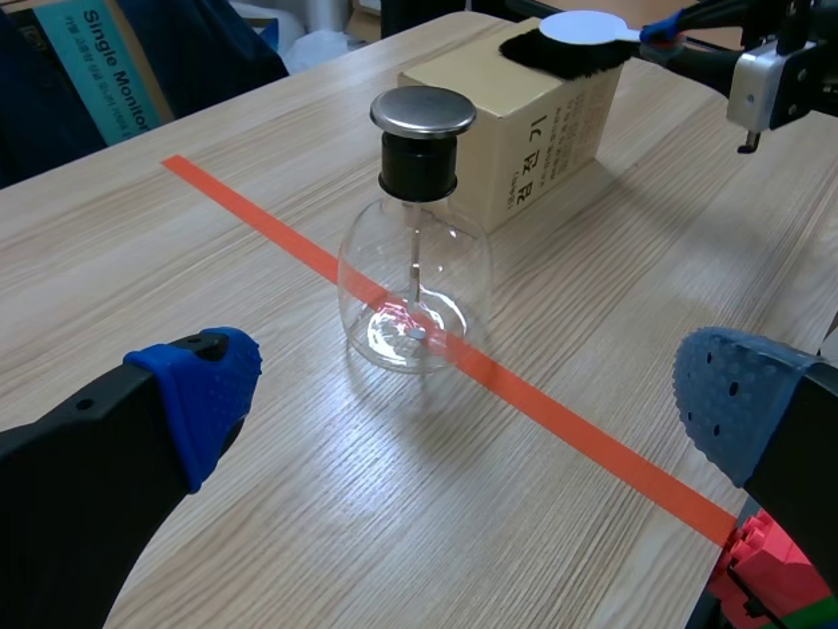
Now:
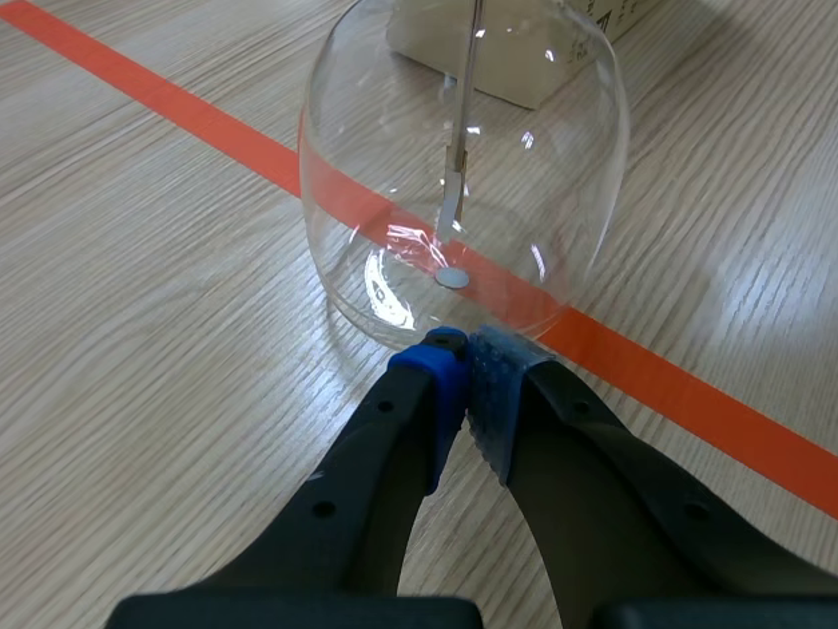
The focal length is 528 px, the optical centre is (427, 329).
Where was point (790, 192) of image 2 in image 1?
[627, 295]
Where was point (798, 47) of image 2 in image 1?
[661, 204]
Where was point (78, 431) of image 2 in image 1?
hidden
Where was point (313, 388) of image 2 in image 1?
[335, 385]
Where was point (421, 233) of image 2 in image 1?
[401, 308]
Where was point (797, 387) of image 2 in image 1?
[597, 402]
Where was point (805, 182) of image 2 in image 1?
[638, 290]
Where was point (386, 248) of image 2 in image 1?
[382, 315]
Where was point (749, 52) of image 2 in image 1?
[628, 206]
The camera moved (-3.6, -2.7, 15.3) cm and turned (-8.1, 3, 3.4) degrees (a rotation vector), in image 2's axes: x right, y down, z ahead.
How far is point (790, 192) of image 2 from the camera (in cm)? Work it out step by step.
In image 1: (627, 295)
Lens distortion: small
Without the rotation = (627, 295) rotated by (8.1, -3, -3.4) degrees = (595, 209)
Shift in x = 595 - 790 = -195 px
Pixels from centre = 595 - 427 = 168 px
Depth = (focal length * move right - pixels from centre * move ahead) / shift = (528 * (-3.6) - 168 * 15.3) / (-195) = (-1900.8 - 2570.4) / (-195) = -4471.2 / (-195) = 22.9 cm
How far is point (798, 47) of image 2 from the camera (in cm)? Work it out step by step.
In image 1: (661, 204)
Lens distortion: small
Without the rotation = (661, 204) rotated by (8.1, -3, -3.4) degrees = (628, 112)
Shift in x = 628 - 798 = -170 px
Pixels from centre = 628 - 427 = 201 px
Depth = (focal length * move right - pixels from centre * move ahead) / shift = (528 * (-3.6) - 201 * 15.3) / (-170) = (-1900.8 - 3075.3) / (-170) = -4976.1 / (-170) = 29.3 cm
